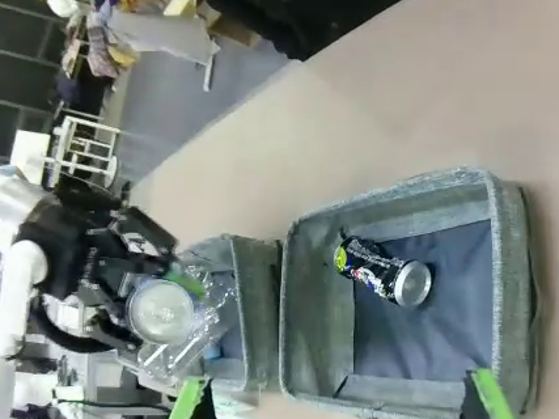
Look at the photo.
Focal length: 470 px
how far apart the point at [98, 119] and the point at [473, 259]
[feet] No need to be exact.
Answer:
20 feet
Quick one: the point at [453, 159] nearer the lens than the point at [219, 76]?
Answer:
yes
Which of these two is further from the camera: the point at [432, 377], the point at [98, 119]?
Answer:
the point at [98, 119]
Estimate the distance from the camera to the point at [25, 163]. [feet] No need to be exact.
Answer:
16 feet
